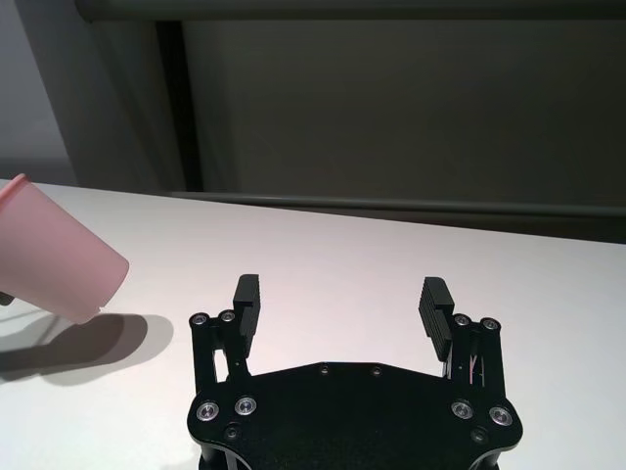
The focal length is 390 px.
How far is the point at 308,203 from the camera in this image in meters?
0.79

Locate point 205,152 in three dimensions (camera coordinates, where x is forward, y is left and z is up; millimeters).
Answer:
(977, 277, 221)

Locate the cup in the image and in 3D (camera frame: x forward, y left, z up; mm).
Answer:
(48,260), at (225, 157, -13)

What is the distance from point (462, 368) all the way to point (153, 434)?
193 mm

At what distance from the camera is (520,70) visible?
0.80 metres

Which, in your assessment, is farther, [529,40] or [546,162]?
[546,162]

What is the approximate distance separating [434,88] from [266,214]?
0.57m

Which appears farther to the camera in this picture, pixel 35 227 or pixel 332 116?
pixel 332 116

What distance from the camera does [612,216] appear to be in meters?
0.74

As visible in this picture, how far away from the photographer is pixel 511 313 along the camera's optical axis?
1.047 feet

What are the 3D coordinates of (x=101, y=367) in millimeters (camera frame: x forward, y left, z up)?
(273, 153, -92)

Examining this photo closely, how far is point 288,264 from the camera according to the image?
0.38m

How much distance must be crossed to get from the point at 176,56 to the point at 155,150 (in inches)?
8.99

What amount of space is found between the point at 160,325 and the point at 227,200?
508 millimetres

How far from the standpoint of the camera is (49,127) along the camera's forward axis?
578mm

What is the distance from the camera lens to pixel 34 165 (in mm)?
618

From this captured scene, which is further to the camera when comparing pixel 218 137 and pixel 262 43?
pixel 218 137

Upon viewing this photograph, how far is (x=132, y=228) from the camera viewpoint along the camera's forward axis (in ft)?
1.46
